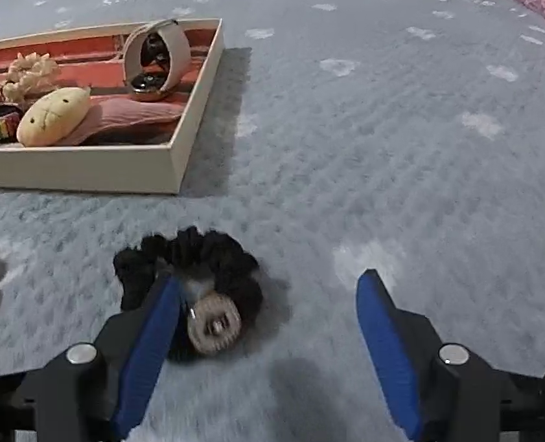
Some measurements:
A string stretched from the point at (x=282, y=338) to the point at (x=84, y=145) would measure 19.2 cm.
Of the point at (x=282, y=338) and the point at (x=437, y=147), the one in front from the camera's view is the point at (x=282, y=338).
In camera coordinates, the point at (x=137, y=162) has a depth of 21.6 cm.
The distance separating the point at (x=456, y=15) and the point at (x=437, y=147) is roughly 39.7 cm.
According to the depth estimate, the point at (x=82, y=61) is 38.5 cm from the camera.
